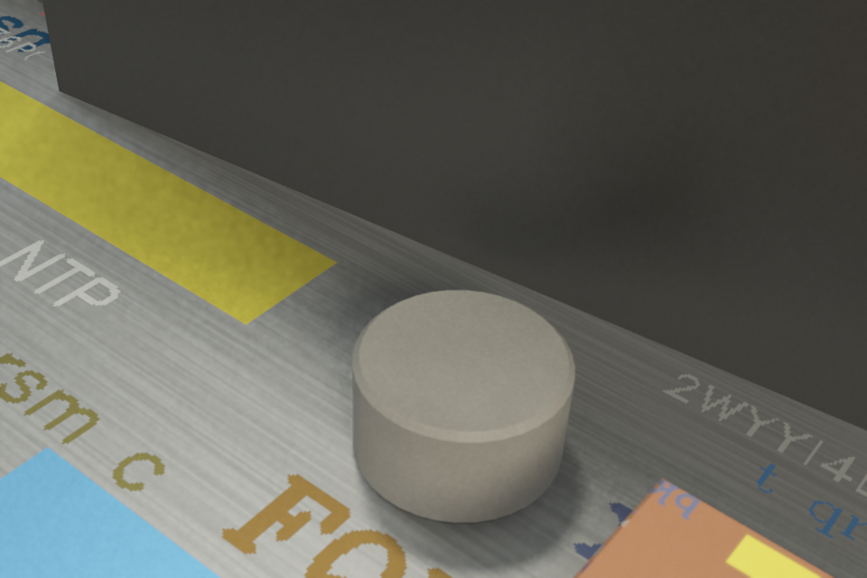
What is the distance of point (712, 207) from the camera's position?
0.23 metres

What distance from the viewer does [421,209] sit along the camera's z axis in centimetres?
27.8

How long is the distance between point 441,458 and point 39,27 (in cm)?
23.7

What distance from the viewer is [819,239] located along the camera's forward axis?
222mm

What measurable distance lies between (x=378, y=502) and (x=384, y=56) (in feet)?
0.34

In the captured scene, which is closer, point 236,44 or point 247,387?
point 247,387

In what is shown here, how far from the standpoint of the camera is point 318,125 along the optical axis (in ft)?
0.93

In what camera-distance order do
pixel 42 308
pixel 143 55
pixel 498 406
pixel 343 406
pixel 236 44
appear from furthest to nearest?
pixel 143 55 → pixel 236 44 → pixel 42 308 → pixel 343 406 → pixel 498 406

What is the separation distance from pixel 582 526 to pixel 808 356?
63 millimetres

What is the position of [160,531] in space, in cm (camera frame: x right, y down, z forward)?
(-5.1, 4.5, 21.1)

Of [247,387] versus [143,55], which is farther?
[143,55]

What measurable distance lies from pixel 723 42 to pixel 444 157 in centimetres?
7.6

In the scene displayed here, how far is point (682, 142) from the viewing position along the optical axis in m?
0.23

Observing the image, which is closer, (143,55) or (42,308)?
(42,308)

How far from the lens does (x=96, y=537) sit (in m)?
0.21

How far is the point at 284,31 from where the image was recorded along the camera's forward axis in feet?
0.89

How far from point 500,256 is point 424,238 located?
0.87 inches

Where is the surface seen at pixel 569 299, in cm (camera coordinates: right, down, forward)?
(3.2, 0.2, 26.6)

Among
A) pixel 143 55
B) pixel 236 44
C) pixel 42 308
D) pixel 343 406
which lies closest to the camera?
pixel 343 406

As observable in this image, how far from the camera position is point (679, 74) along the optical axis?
220 mm

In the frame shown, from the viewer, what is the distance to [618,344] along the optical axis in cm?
25.7

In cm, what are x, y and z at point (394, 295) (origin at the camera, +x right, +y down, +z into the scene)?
(-0.9, 0.2, 26.8)

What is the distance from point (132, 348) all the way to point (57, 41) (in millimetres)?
119
